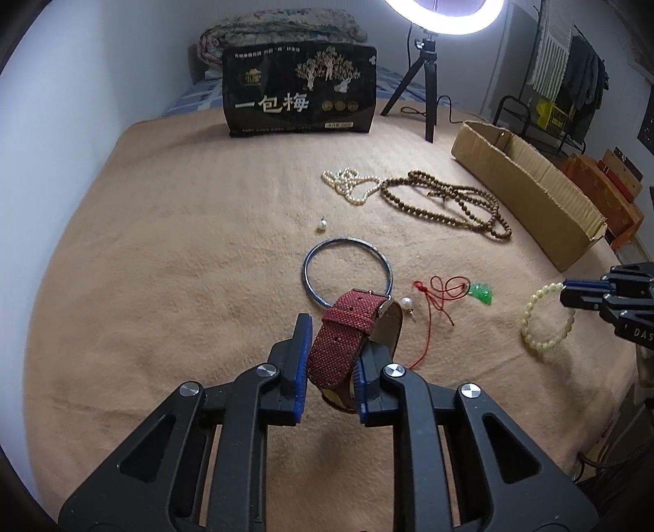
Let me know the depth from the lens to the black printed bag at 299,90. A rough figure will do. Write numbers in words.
three hundred fifteen millimetres

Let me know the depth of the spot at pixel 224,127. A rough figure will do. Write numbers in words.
three hundred sixty-nine millimetres

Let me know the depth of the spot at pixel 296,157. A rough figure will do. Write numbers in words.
three hundred three millimetres

